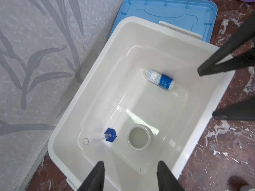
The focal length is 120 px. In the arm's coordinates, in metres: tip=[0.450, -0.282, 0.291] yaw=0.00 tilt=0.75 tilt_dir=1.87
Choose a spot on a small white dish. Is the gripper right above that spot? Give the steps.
Small white dish: pixel (139, 137)
Spot straight below the gripper: (154, 141)
Error right in the picture ≈ -0.040 m
Error up in the picture ≈ 0.013 m
Picture right, in the arm's axes = (cos(yaw), sin(yaw)) = (cos(0.00), sin(0.00)) = (1.000, 0.000)
Picture up, in the arm's axes = (-sin(yaw), cos(yaw)) = (0.000, 1.000)
Move = error right × picture right + error up × picture up = -0.040 × (1.000, 0.000) + 0.013 × (0.000, 1.000) = (-0.040, 0.013) m
Goal = tip + move = (0.450, -0.282) + (-0.040, 0.013) = (0.410, -0.269) m
Length of the move = √((-0.040)² + 0.013²) = 0.042 m
Lined up (within 0.02 m)? 0.042 ≥ 0.02, so no
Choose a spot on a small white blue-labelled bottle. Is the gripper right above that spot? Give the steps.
Small white blue-labelled bottle: pixel (161, 81)
Spot straight below the gripper: (154, 141)
Error right in the picture ≈ 0.031 m
Error up in the picture ≈ 0.165 m
Picture right, in the arm's axes = (cos(yaw), sin(yaw)) = (cos(0.00), sin(0.00)) = (1.000, 0.000)
Picture up, in the arm's axes = (-sin(yaw), cos(yaw)) = (0.000, 1.000)
Move = error right × picture right + error up × picture up = 0.031 × (1.000, 0.000) + 0.165 × (0.000, 1.000) = (0.031, 0.165) m
Goal = tip + move = (0.450, -0.282) + (0.031, 0.165) = (0.481, -0.117) m
Length of the move = √(0.031² + 0.165²) = 0.168 m
Lined up (within 0.02 m)? 0.168 ≥ 0.02, so no
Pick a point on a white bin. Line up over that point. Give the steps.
White bin: pixel (91, 98)
Spot straight below the gripper: (154, 141)
Error right in the picture ≈ -0.133 m
Error up in the picture ≈ 0.100 m
Picture right, in the arm's axes = (cos(yaw), sin(yaw)) = (cos(0.00), sin(0.00)) = (1.000, 0.000)
Picture up, in the arm's axes = (-sin(yaw), cos(yaw)) = (0.000, 1.000)
Move = error right × picture right + error up × picture up = -0.133 × (1.000, 0.000) + 0.100 × (0.000, 1.000) = (-0.133, 0.100) m
Goal = tip + move = (0.450, -0.282) + (-0.133, 0.100) = (0.317, -0.182) m
Length of the move = √((-0.133)² + 0.100²) = 0.166 m
Lined up to begin with (within 0.02 m)? 0.166 ≥ 0.02, so no
